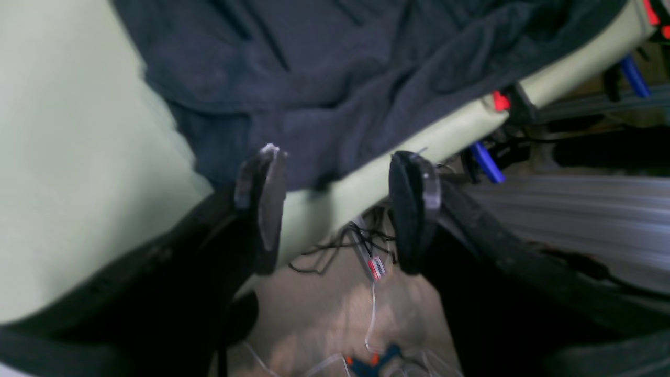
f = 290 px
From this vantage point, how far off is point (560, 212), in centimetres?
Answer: 29.3 centimetres or so.
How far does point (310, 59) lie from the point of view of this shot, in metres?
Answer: Roughly 0.183 metres.
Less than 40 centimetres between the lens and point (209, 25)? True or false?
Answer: True.
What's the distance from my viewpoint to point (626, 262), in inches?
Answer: Maybe 10.3 inches.
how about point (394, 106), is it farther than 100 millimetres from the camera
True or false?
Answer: True.
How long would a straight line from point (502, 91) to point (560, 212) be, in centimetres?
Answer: approx 14.6 centimetres
